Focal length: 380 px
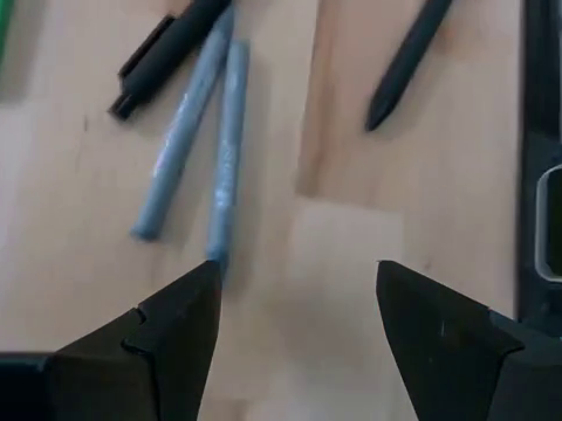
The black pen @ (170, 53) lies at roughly 12.6 cm from the camera.
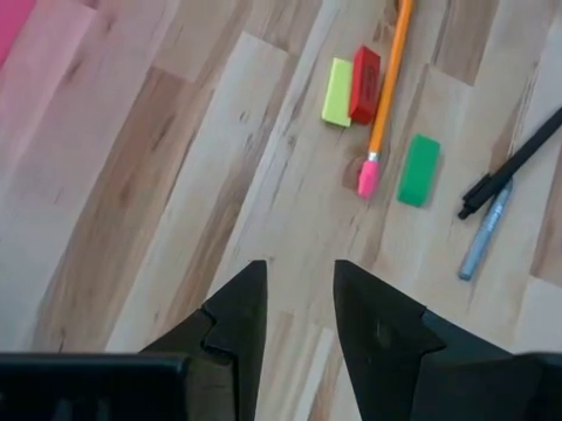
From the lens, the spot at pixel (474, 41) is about 30.4 cm away.
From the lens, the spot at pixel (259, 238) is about 24.9 cm away.
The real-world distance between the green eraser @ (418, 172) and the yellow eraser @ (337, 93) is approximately 8.1 cm.
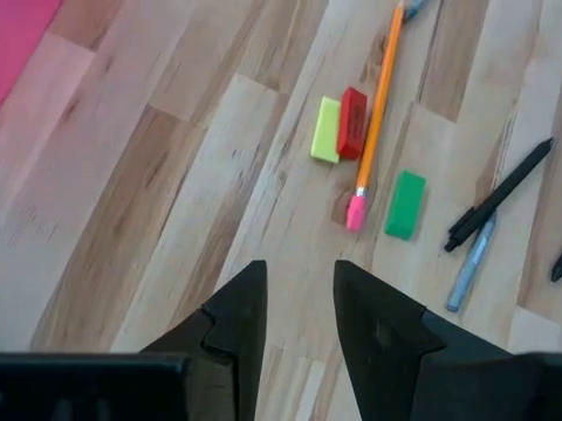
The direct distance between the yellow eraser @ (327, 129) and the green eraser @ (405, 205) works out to 8.0 cm.
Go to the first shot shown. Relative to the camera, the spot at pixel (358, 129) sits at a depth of 14.5 cm.
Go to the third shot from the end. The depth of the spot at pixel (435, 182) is 14.9 cm.
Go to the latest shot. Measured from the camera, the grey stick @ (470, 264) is 28.9 cm away.
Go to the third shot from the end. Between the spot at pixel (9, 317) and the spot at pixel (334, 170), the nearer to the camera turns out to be the spot at pixel (9, 317).
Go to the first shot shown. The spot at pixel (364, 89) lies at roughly 14.8 cm from the camera.
